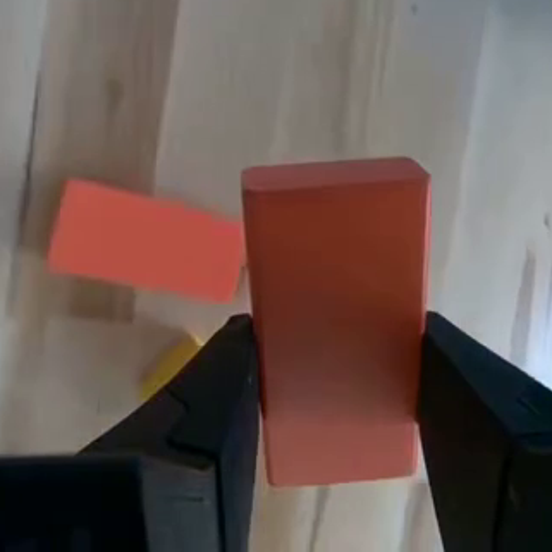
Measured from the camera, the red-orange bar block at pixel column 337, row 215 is 8.5 cm away.
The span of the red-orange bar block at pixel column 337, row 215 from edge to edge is 2.8 cm.
